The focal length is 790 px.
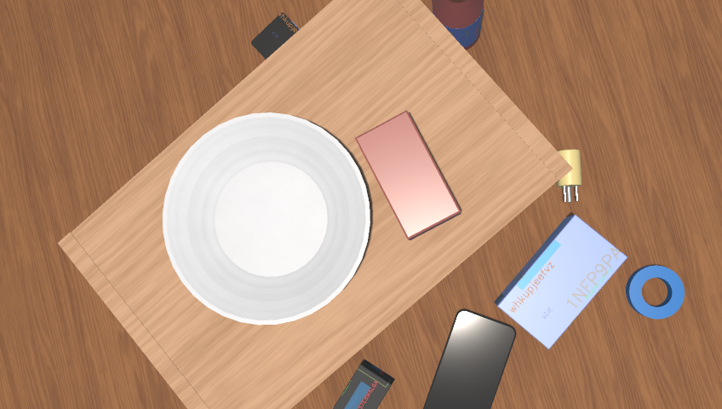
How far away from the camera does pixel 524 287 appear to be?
2.688ft

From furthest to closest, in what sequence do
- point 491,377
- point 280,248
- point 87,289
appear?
1. point 87,289
2. point 491,377
3. point 280,248

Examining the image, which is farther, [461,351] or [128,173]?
[128,173]

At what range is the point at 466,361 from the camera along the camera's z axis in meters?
0.889

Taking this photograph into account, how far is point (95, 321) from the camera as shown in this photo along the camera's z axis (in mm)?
954

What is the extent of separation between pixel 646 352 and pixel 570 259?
15.7 centimetres

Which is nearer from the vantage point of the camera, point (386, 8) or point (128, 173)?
point (386, 8)

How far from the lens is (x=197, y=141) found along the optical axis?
546 mm

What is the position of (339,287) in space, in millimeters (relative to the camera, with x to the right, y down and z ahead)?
(-14, 55, 527)

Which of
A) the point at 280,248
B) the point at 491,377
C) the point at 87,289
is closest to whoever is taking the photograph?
the point at 280,248

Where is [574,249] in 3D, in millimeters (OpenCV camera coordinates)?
(220, 46, 816)

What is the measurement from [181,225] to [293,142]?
0.096m

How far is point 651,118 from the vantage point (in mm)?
890

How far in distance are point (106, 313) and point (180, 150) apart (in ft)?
1.495

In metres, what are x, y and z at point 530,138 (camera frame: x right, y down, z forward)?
(0.115, -0.045, 0.539)

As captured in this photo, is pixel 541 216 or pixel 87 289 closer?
pixel 541 216

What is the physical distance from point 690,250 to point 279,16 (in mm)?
543

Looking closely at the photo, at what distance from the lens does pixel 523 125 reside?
0.540 m

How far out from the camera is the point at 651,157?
887 millimetres

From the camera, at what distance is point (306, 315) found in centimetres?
52.9

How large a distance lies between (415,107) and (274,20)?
0.450 m

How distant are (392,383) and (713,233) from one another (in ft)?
1.292

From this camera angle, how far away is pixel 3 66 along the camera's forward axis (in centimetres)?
98.9
